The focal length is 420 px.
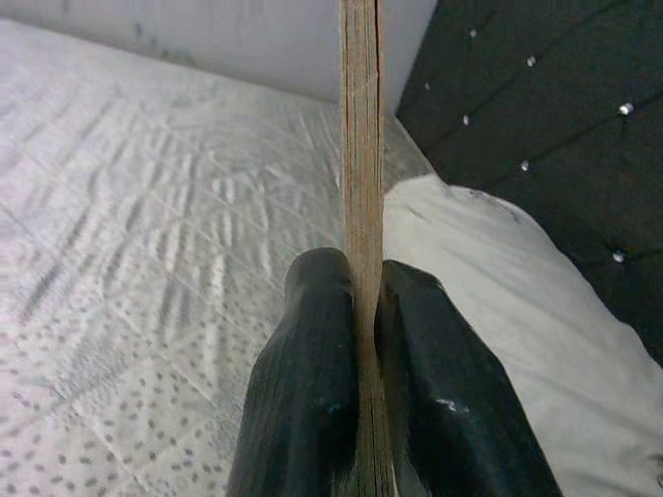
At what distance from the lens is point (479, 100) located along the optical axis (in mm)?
1032

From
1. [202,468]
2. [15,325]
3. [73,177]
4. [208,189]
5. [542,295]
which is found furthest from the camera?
[208,189]

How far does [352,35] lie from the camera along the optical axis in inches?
3.95

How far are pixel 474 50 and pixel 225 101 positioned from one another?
2.165 feet

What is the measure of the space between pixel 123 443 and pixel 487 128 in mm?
942

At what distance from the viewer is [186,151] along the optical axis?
0.855 m

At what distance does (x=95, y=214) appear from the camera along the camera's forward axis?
629mm

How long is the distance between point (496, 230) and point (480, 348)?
62.3cm

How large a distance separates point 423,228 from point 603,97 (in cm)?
40.9

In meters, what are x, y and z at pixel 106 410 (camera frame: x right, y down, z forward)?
(-0.229, 0.162, 0.415)

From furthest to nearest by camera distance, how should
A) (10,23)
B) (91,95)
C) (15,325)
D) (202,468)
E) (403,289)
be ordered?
(10,23) → (91,95) → (15,325) → (202,468) → (403,289)

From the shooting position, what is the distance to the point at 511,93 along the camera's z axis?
3.065 ft

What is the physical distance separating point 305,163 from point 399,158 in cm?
31.3

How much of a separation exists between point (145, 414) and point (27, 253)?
28.4 cm

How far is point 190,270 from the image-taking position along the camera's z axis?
0.599 meters

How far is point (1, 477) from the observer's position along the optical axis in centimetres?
35.2

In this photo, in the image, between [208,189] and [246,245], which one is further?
[208,189]

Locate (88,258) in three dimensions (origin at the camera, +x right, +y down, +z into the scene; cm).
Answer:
(-33.3, 1.4, 56.1)

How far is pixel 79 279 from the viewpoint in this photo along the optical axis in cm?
52.9

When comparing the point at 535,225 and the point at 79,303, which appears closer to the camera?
the point at 79,303

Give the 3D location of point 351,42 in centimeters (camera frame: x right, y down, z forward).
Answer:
(0.4, -4.9, 10.1)

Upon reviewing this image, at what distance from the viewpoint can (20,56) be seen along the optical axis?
0.963 m

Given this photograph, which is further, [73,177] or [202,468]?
[73,177]
